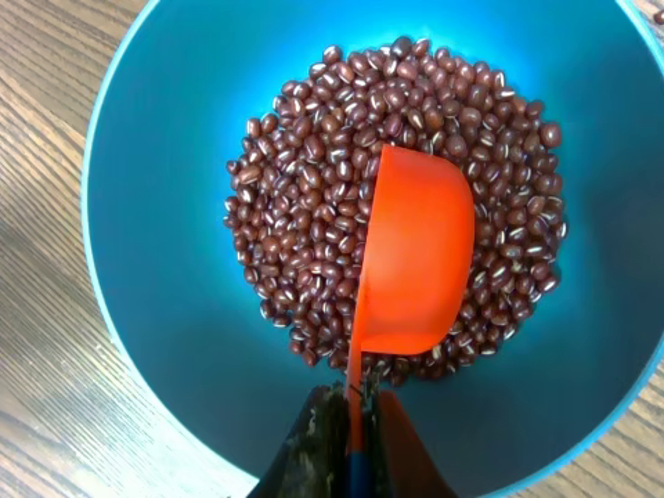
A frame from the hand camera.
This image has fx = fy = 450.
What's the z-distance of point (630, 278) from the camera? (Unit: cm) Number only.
11.6
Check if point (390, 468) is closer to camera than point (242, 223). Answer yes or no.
yes
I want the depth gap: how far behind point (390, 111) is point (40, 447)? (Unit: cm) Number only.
13.5
